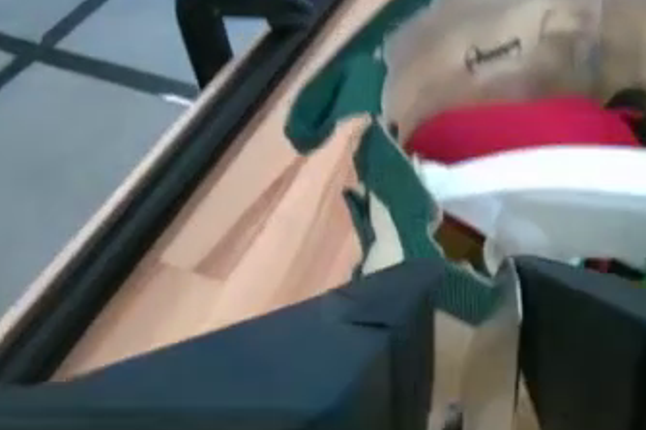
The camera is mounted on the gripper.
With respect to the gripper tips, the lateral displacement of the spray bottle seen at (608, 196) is 3.3 centimeters right.
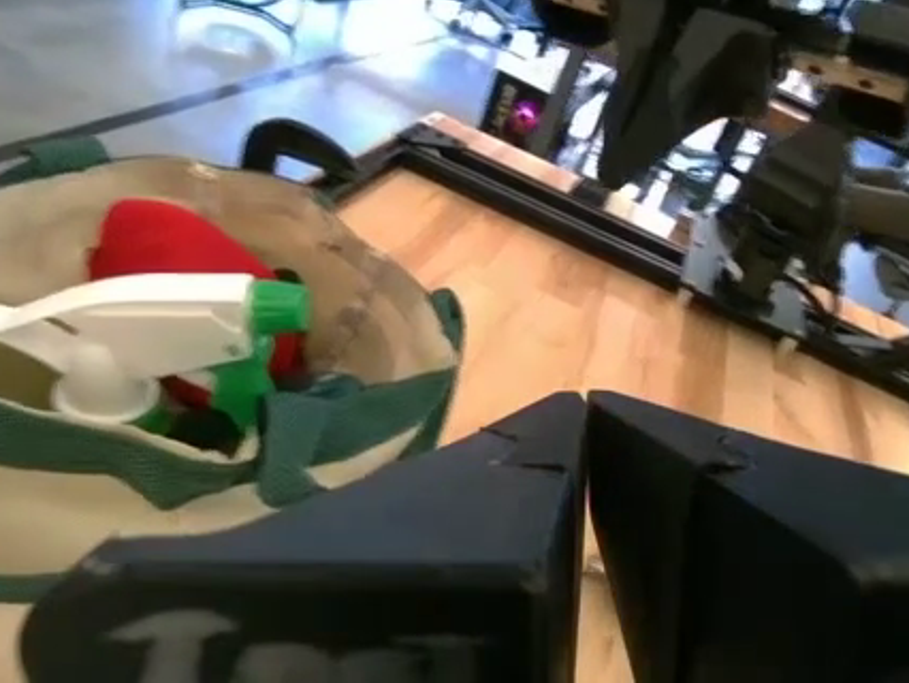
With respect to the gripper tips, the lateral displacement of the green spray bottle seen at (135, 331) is 11.8 centimeters left.
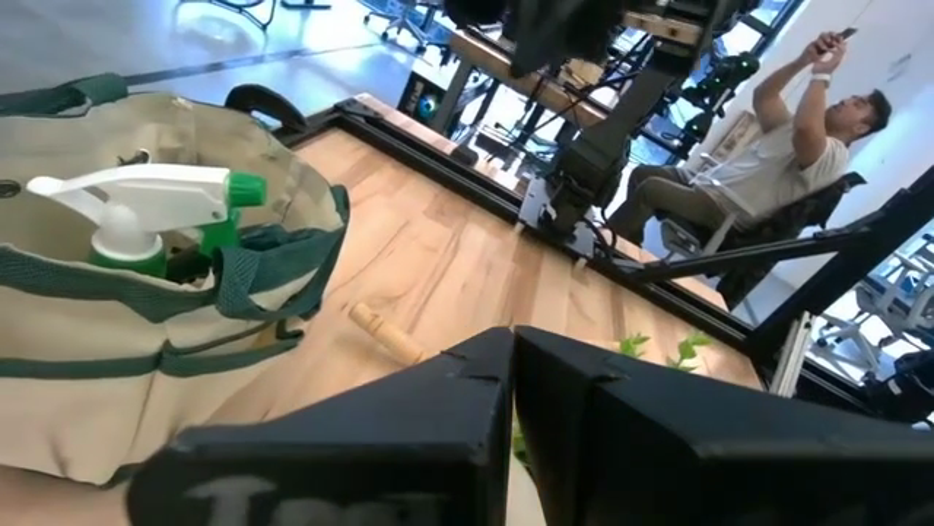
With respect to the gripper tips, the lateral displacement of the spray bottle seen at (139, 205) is 15.8 centimeters left.
